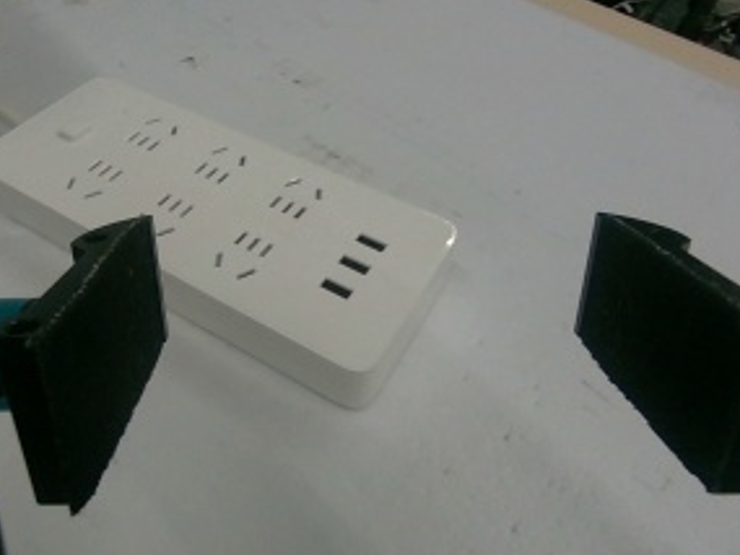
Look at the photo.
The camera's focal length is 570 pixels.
distance camera to the strip at (219, 229): 23.2 centimeters
camera range to the spot at (305, 138): 32.0 centimeters
distance to the spot at (146, 130) minus distance to the spot at (188, 364): 4.4 centimeters
distant one of the spot at (689, 302), the spot at (118, 198): the spot at (118, 198)
the spot at (427, 281) z-depth: 22.3 centimeters
